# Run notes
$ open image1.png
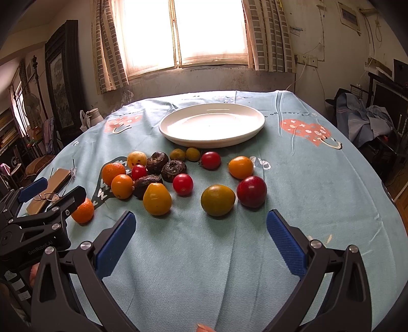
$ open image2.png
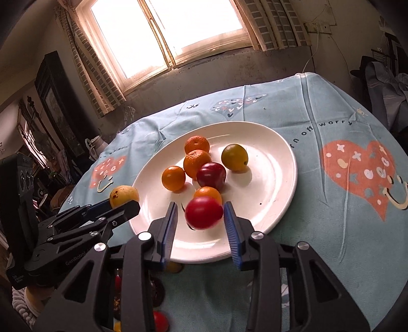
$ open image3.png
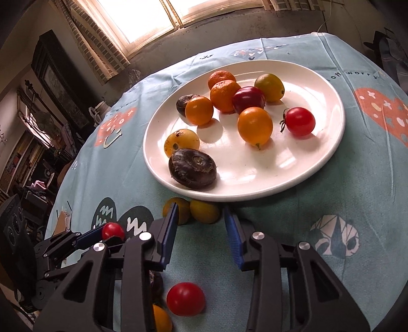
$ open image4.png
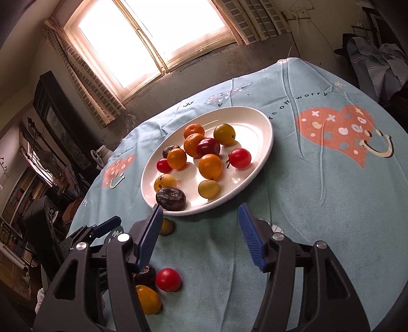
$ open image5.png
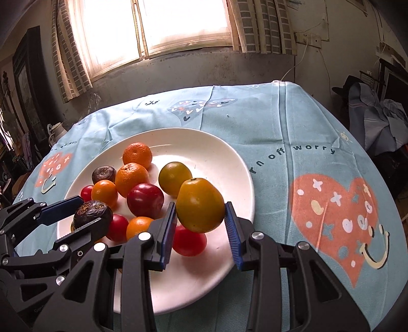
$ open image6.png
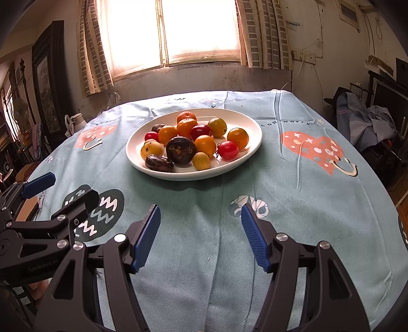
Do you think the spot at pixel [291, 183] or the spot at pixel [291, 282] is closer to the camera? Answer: The spot at pixel [291, 282].
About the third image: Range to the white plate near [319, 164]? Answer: 8.5 centimetres.
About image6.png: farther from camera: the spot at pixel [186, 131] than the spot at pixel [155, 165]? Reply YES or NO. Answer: YES.
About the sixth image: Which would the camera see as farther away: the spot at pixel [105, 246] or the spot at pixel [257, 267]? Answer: The spot at pixel [257, 267].
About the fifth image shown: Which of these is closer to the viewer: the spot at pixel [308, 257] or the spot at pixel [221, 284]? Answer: The spot at pixel [308, 257].
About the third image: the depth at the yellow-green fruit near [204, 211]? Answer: 12.7 centimetres.
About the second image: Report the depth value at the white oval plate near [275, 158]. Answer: 20.4 centimetres.
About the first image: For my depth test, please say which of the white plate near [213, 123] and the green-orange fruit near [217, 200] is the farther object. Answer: The white plate.
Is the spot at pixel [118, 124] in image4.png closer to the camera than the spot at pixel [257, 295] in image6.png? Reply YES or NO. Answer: NO.
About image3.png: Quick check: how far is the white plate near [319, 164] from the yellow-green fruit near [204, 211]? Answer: 9.6 centimetres.
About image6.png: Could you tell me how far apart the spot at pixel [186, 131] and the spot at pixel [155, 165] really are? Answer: 11.4 centimetres.
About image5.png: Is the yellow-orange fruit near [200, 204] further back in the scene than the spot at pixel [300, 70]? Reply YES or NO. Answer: NO.
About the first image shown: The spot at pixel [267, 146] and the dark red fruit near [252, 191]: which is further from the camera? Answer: The spot at pixel [267, 146].
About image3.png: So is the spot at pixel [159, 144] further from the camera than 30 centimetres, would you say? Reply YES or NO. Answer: NO.
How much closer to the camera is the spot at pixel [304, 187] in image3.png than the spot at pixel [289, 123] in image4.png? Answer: 11.5 centimetres.
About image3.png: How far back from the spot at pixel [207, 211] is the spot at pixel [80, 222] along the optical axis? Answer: 8.9 centimetres.
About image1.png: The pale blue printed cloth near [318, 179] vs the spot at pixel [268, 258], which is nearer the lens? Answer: The spot at pixel [268, 258].
